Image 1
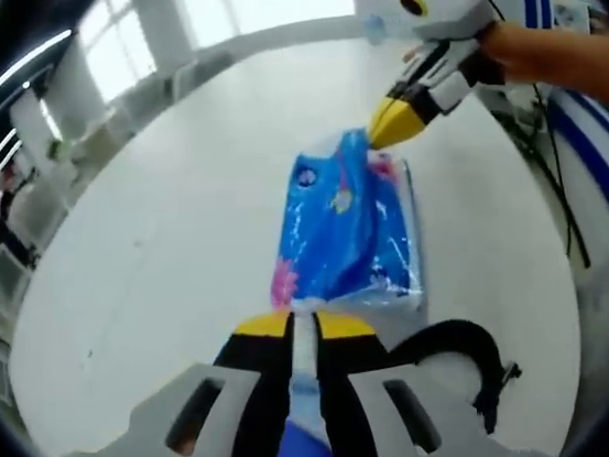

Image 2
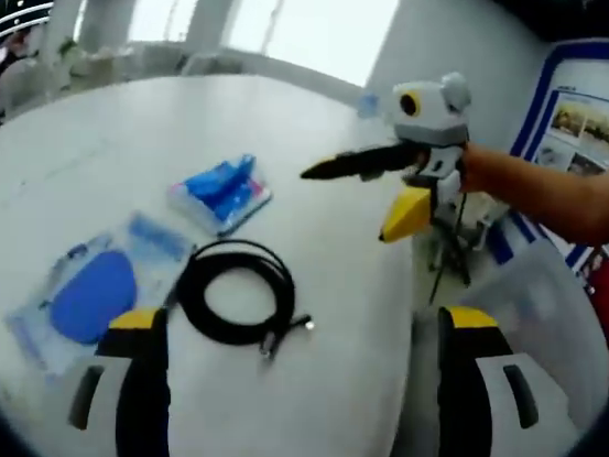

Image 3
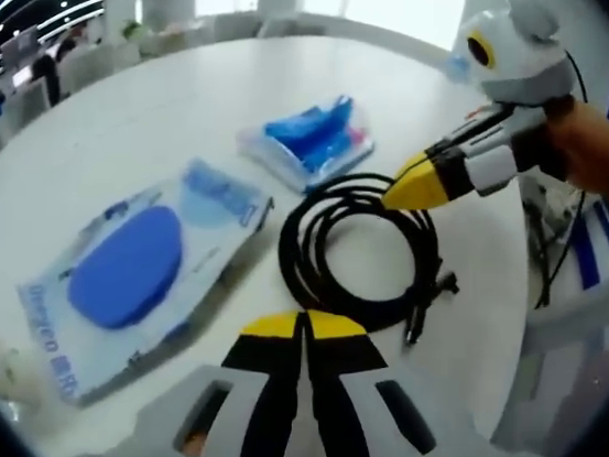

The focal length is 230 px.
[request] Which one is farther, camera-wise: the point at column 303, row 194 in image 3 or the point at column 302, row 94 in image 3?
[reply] The point at column 302, row 94 in image 3.
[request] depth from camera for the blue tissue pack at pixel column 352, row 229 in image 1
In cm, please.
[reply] 15.0 cm.
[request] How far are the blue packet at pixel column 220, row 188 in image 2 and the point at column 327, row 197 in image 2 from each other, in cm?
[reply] 19.2 cm.
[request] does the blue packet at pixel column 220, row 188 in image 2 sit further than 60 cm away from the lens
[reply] No.
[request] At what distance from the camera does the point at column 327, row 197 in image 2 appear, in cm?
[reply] 40.5 cm.
